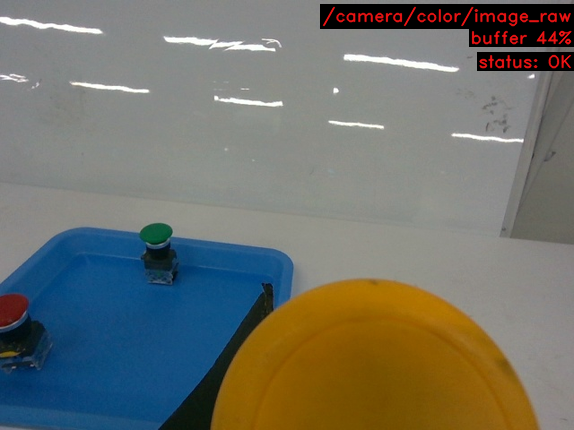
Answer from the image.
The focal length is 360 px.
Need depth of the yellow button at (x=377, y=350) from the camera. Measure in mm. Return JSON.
{"estimate_mm": 72}
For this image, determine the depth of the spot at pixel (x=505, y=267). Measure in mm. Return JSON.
{"estimate_mm": 567}
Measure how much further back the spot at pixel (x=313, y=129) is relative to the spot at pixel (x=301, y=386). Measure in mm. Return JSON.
{"estimate_mm": 552}
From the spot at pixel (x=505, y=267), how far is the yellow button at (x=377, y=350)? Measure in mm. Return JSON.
{"estimate_mm": 590}
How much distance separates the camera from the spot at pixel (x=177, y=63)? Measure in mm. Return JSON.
{"estimate_mm": 602}
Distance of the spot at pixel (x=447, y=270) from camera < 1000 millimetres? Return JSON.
{"estimate": true}
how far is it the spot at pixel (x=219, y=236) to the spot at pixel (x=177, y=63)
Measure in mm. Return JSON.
{"estimate_mm": 304}
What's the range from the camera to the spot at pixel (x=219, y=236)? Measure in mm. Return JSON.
{"estimate_mm": 564}
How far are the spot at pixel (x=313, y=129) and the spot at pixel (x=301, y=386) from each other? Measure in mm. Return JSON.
{"estimate_mm": 587}
